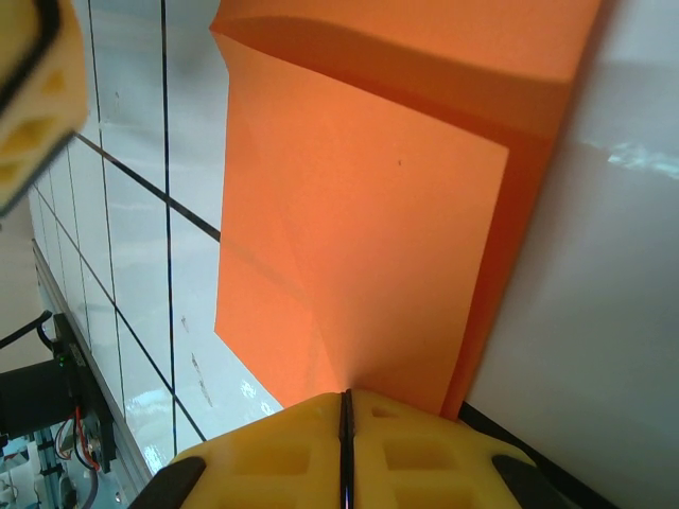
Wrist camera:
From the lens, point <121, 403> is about 315 mm away.
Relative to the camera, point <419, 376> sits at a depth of 82 mm.
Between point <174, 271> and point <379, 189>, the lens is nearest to point <379, 189>.
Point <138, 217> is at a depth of 205 mm.
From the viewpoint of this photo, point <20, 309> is 652 mm away.
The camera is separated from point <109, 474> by 386 mm.
